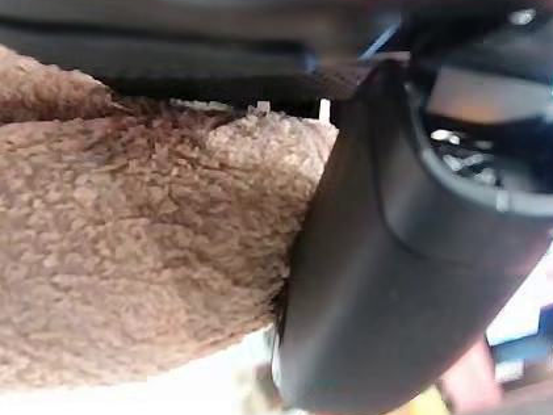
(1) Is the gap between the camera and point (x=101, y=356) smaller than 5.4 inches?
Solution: yes
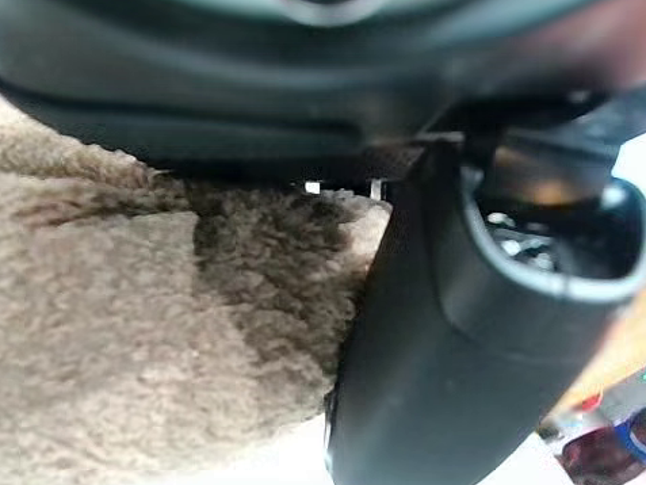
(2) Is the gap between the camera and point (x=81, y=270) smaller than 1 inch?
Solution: no
